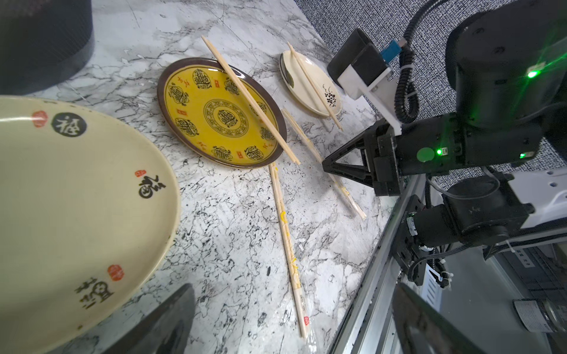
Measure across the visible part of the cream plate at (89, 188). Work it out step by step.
True size ≈ 13.7 cm
Edge pixels: (90, 110), (90, 327)
Apparent size = 327 − 110 = 217 px
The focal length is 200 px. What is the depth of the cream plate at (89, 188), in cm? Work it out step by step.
Distance = focal length × true size ÷ apparent size = 200 × 13.7 ÷ 217 = 12.6 cm
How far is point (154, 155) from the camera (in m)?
0.163
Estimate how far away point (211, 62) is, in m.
0.248
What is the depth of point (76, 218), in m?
0.131
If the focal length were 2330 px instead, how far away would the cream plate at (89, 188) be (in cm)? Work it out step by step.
Distance = focal length × true size ÷ apparent size = 2330 × 13.7 ÷ 217 = 147.1 cm
